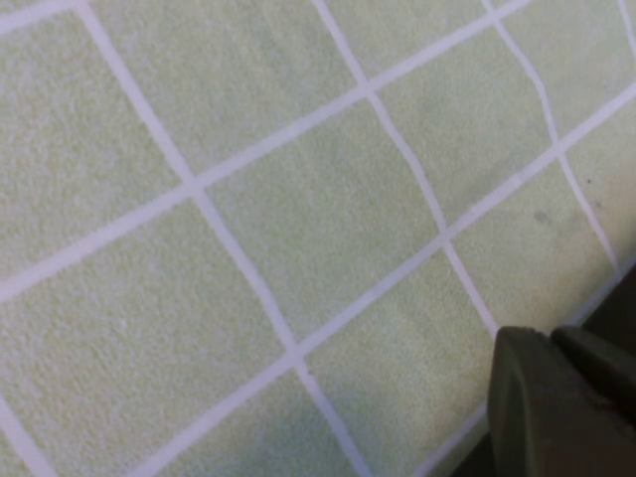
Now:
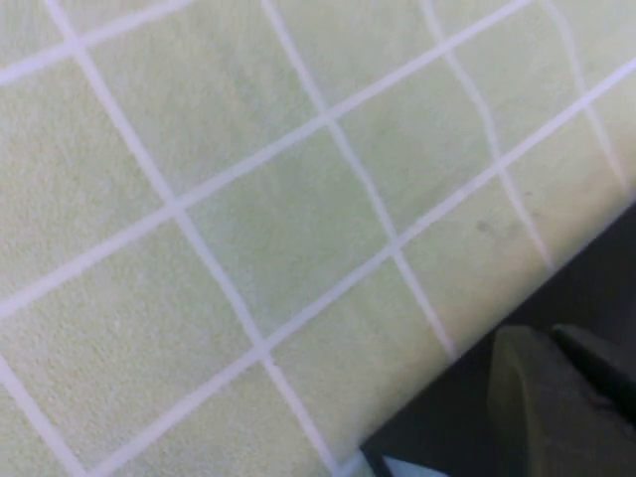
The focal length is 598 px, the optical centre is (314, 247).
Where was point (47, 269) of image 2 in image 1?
[40, 256]
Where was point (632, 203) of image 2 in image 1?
out of view
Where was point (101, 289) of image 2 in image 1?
[105, 281]
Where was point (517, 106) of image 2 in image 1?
[574, 84]
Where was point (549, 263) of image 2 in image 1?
[613, 260]
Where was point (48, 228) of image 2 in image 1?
[42, 206]
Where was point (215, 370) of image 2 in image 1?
[240, 380]
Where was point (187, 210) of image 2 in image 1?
[207, 189]
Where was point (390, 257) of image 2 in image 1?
[440, 250]
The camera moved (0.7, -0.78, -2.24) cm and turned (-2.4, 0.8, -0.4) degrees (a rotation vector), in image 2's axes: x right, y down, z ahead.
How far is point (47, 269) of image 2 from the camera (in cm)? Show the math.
In image 1: (40, 256)
Lens distortion: small
Without the rotation = (40, 256) rotated by (2.4, -0.8, 0.4) degrees = (30, 229)
Disparity in y = 229 - 269 = -40 px
Pixels from centre = 229 - 247 = -18 px
Depth = (focal length * move down - pixels from centre * move ahead) / disparity = (598 * (-0.78) - (-18) * (-2.24)) / (-40) = (-466.44 - 40.32) / (-40) = -506.76 / (-40) = 12.7 cm
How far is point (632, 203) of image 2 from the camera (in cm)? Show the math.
In image 1: out of view, so can't triangulate
Depth: about 21.6 cm
